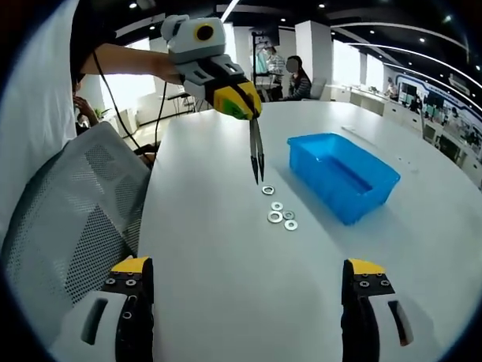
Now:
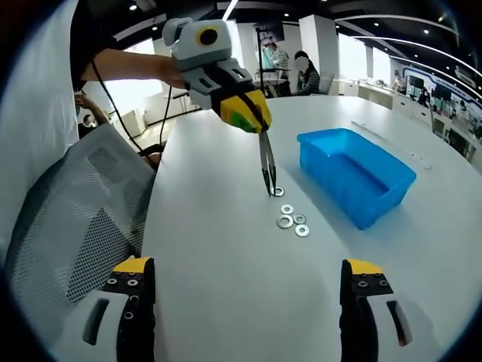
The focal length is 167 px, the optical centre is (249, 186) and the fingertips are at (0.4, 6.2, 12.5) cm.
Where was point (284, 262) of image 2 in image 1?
[275, 255]
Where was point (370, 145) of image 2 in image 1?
[357, 149]
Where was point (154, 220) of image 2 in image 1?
[149, 218]
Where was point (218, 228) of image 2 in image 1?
[211, 225]
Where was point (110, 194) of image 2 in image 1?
[104, 192]
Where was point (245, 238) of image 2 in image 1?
[238, 233]
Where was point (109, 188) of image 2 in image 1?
[103, 186]
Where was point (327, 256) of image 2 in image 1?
[317, 251]
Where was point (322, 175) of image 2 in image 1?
[310, 177]
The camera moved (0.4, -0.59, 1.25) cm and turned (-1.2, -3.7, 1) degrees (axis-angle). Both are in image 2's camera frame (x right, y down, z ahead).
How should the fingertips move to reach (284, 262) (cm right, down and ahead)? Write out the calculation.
Match in image 1: (275, 255)
Lens distortion: too large to triangulate
Depth by eye ≈ 14.8 cm
Right of the camera ≈ 3.4 cm
Down from the camera ≈ 7.4 cm
Offset = (right, down, depth) − fingertips = (3.4, 7.4, 14.8) − (0.4, 6.2, 12.5) = (3.0, 1.2, 2.3) cm
Between the fingers? no
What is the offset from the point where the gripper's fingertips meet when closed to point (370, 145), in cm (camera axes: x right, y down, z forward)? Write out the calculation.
Match in image 1: (357, 149)
Lens distortion: too large to triangulate
Depth by eye ≈ 22.0 cm
Right of the camera ≈ 20.2 cm
Down from the camera ≈ -6.7 cm
Offset = (right, down, depth) − fingertips = (20.2, -6.7, 22.0) − (0.4, 6.2, 12.5) = (19.8, -12.9, 9.5) cm
Between the fingers? no
